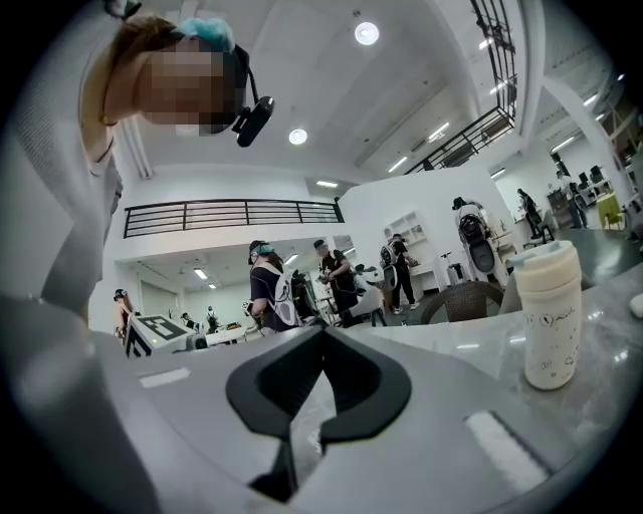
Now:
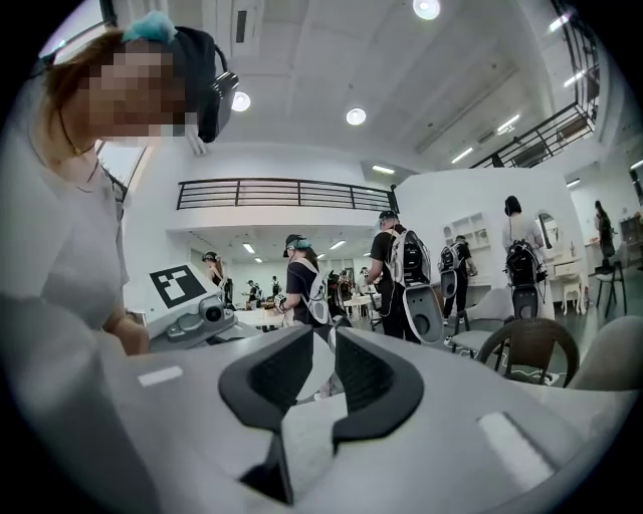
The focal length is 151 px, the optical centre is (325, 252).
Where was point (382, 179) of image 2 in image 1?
[326, 193]
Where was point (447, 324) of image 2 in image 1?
[398, 313]
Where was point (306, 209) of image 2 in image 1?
[256, 227]
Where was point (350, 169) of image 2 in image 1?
[295, 186]
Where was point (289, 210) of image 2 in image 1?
[239, 229]
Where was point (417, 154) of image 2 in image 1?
[356, 167]
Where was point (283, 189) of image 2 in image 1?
[231, 209]
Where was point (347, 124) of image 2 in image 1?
[289, 144]
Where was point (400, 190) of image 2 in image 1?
[343, 201]
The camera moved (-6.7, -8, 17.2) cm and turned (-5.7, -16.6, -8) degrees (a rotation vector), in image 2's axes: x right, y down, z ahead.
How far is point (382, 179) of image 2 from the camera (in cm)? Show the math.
In image 1: (326, 193)
Lens distortion: too large to triangulate
Depth ≈ 576.1 cm
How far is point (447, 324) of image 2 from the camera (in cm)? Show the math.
In image 1: (398, 313)
Lens distortion: too large to triangulate
Depth ≈ 205.4 cm
